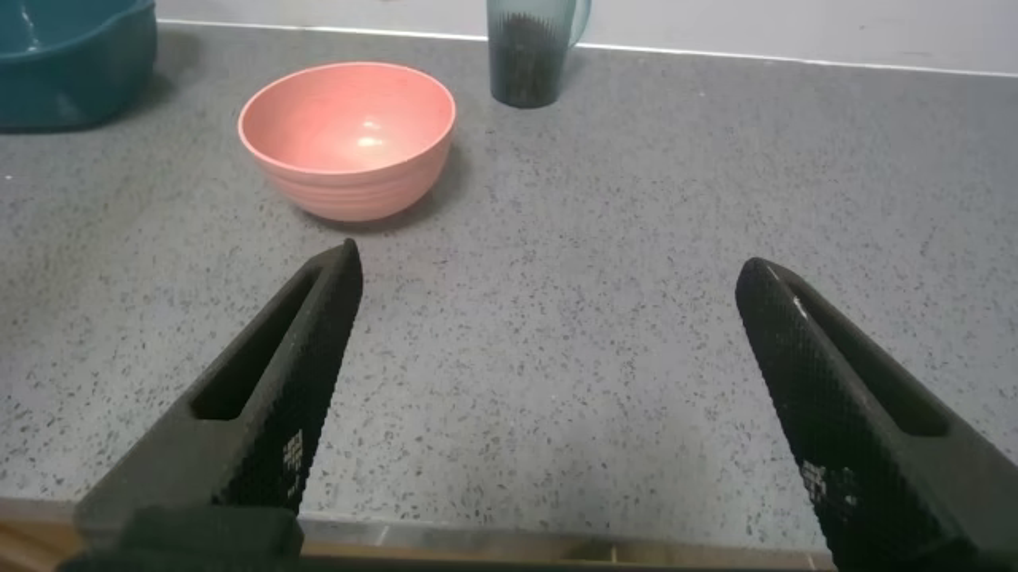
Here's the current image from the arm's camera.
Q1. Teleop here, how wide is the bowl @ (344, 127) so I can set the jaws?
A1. approximately 136 mm

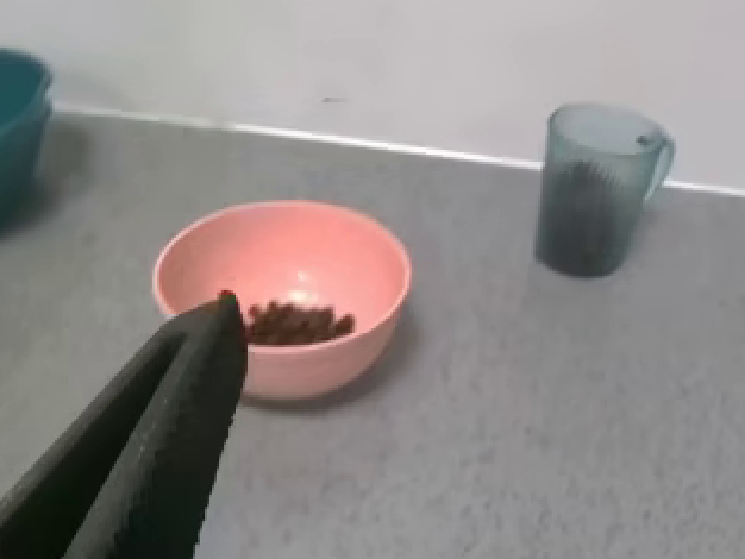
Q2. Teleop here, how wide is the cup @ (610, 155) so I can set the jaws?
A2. approximately 78 mm

